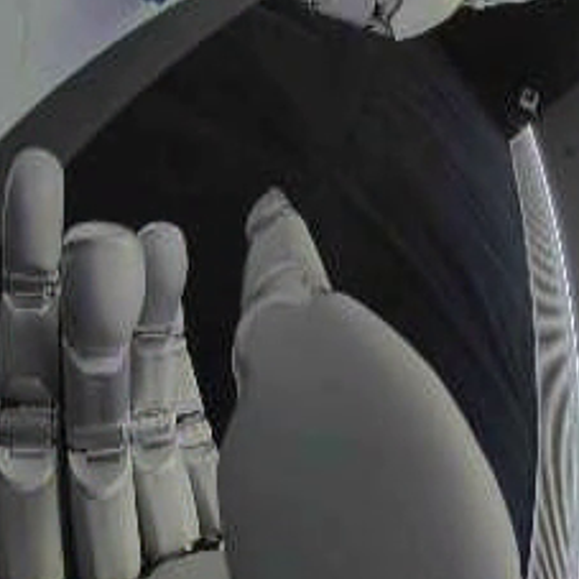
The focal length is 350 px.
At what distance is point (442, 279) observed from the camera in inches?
49.34

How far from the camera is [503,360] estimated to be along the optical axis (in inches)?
56.80

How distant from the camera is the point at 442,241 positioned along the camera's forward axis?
4.365 ft

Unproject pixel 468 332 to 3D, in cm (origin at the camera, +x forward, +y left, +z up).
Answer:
(127.5, -71.4, -12.2)

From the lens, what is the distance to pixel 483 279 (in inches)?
59.01

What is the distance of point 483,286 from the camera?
4.854 ft

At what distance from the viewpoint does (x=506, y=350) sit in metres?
1.484

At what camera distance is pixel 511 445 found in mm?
1319

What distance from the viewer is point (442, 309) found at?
1.197 m

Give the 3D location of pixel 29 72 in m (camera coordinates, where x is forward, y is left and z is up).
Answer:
(0.156, 0.151, 0.111)

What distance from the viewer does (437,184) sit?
4.769ft

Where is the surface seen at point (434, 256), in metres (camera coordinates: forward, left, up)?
(1.262, -0.554, 0.110)

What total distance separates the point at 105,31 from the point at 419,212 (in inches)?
49.06
